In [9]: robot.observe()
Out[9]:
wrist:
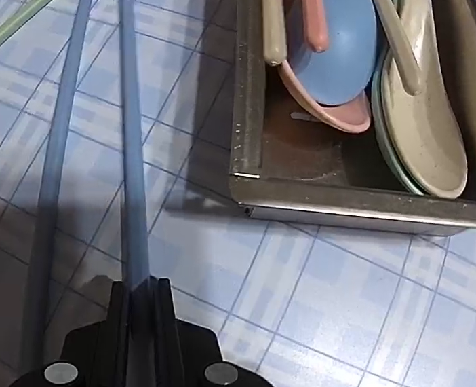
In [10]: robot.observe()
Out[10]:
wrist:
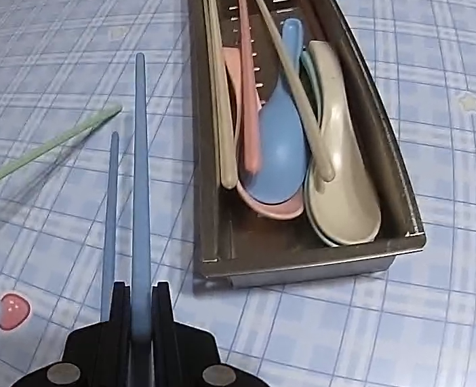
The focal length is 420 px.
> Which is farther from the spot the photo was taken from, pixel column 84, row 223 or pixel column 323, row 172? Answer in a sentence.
Pixel column 84, row 223 is farther.
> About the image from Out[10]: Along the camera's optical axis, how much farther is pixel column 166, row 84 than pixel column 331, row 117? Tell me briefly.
by 0.069m
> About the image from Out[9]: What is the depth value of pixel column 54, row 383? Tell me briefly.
0.068m from the camera.
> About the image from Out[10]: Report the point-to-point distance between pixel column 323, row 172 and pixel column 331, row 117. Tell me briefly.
0.038m or so.
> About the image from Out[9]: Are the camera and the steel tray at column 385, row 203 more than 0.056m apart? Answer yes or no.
yes
